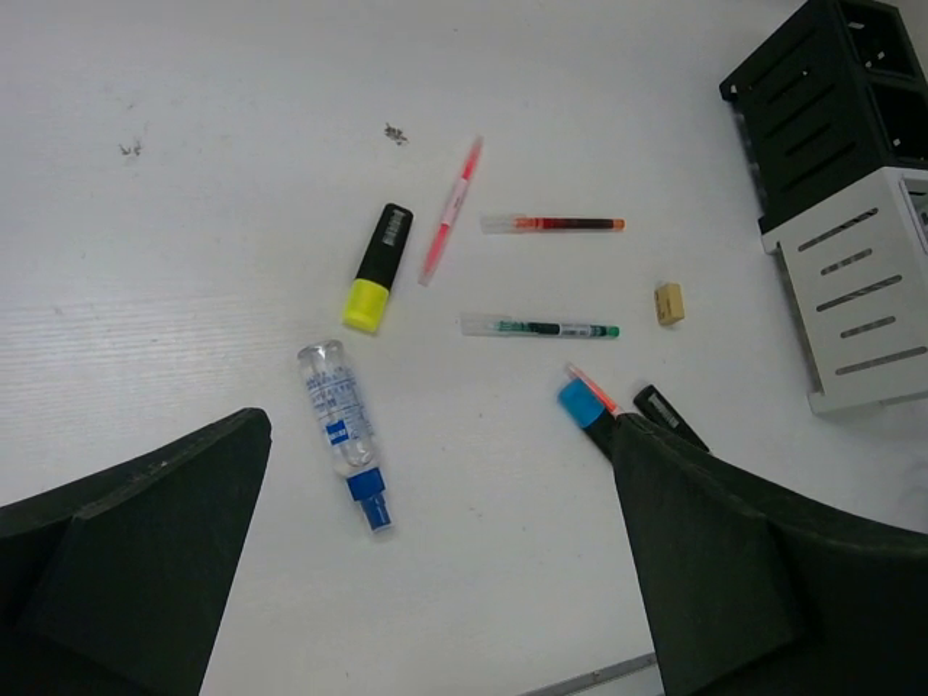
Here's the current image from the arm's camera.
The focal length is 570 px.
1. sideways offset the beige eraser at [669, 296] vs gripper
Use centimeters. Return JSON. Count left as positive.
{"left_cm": -19}
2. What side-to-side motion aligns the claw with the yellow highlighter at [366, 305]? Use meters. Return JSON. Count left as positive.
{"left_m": 0.06}
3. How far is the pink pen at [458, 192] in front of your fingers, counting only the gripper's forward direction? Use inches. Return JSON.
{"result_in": 13}
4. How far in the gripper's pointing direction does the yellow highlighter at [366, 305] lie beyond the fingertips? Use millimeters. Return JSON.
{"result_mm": 205}
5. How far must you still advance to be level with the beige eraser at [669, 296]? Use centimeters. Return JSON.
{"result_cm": 28}
